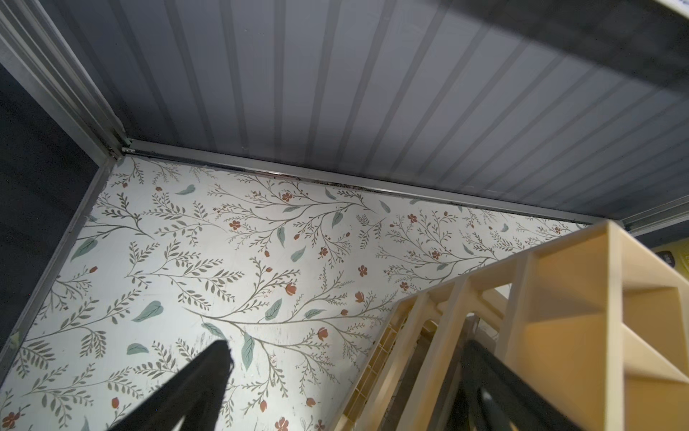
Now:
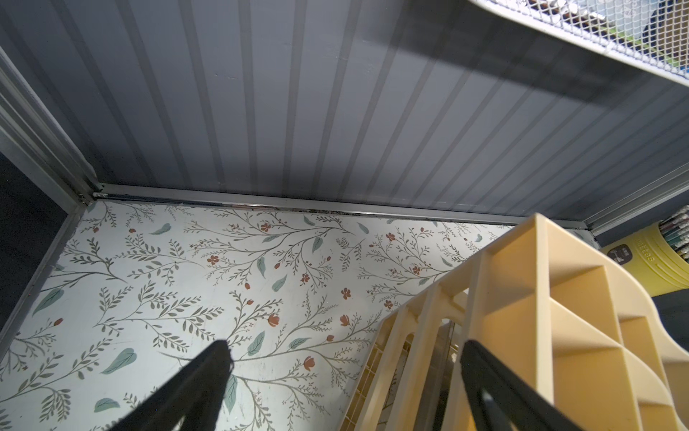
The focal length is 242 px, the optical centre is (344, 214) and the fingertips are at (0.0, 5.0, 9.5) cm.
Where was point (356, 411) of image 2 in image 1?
[366, 384]
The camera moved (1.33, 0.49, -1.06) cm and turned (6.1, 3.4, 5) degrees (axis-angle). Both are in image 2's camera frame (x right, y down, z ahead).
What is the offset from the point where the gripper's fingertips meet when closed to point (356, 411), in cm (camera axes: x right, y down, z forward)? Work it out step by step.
Match in image 1: (366, 384)
Lens distortion: small, but non-square pixels can throw off triangulation
Depth ~ 29.8 cm
Right of the camera ~ 1.5 cm
Down from the camera ~ 22.7 cm
Offset = (right, down, depth) - fingertips = (1.5, 22.7, 29.8) - (0.0, 5.0, 9.5) = (1.5, 17.7, 20.3) cm
Would the fingertips close on that exact spot? no
